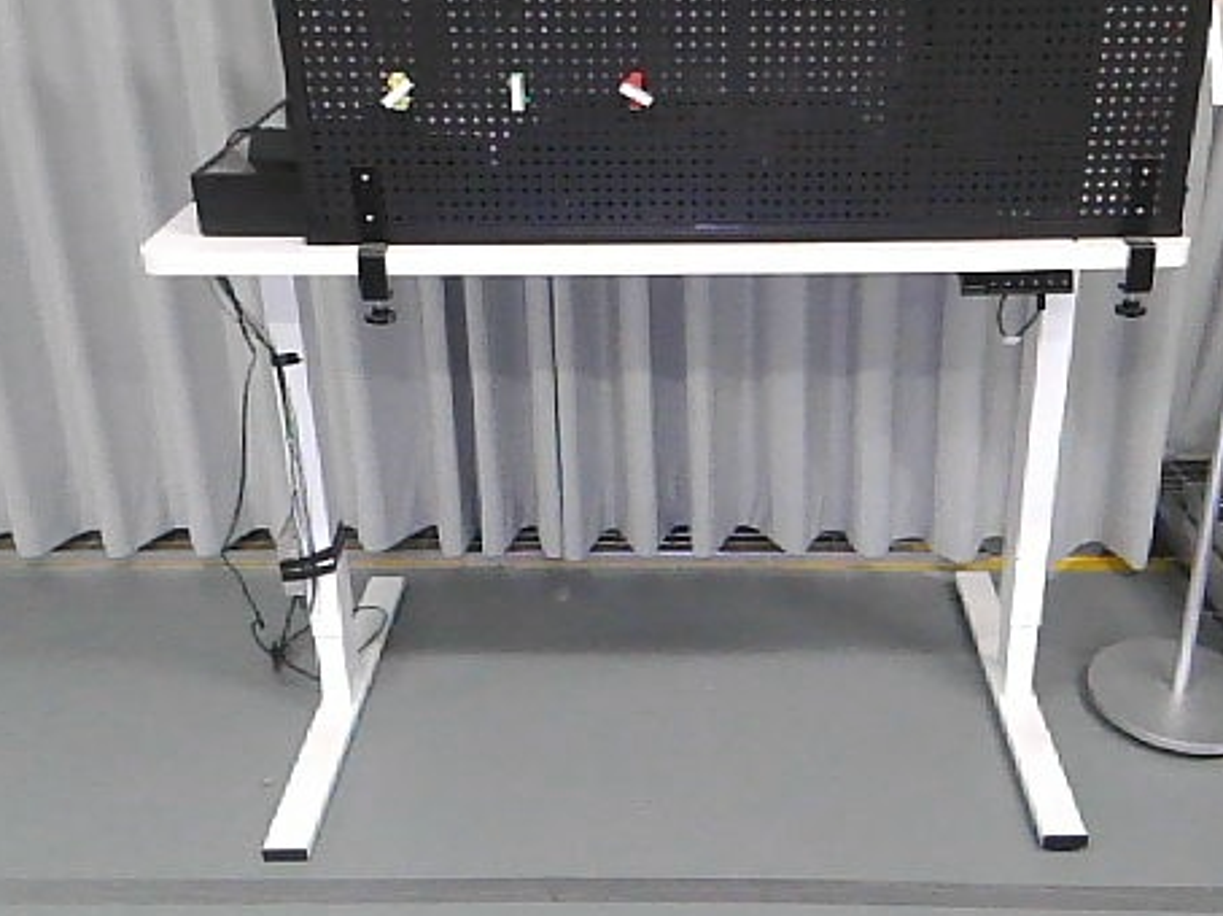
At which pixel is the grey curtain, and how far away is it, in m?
(55, 6), 2.120 m
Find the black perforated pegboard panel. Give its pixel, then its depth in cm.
(545, 25), 141.2 cm
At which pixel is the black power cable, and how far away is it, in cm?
(319, 550), 195.4 cm
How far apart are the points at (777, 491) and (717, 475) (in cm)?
12.8
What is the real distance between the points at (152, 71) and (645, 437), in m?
1.00
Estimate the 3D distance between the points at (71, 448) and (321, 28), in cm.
137.7
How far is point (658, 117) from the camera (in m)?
1.44
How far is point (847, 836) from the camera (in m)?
1.88
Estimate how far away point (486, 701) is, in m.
2.13
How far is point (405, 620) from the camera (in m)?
2.32
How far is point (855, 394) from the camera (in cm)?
233.4
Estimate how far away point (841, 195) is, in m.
1.50
